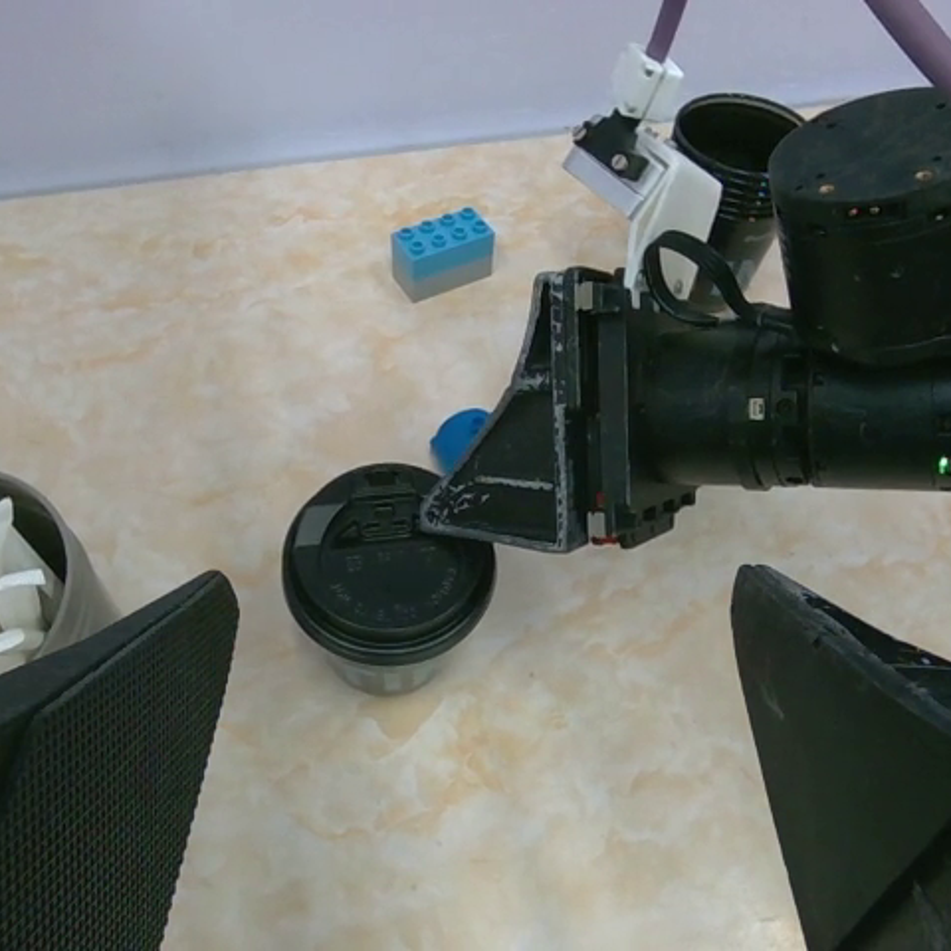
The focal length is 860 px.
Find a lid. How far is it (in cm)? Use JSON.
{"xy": [385, 583], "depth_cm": 34.9}
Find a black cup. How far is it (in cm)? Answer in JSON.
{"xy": [734, 127], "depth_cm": 55.5}
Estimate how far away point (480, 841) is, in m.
0.390
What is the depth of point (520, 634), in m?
0.451
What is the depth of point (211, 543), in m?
0.474
